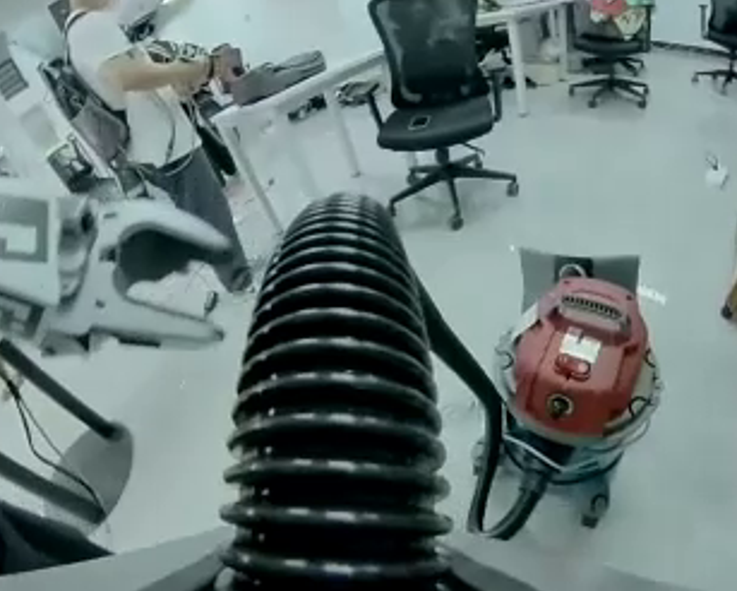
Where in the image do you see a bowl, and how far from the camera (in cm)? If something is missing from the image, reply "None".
None

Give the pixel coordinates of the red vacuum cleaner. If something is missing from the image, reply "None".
(x=579, y=363)

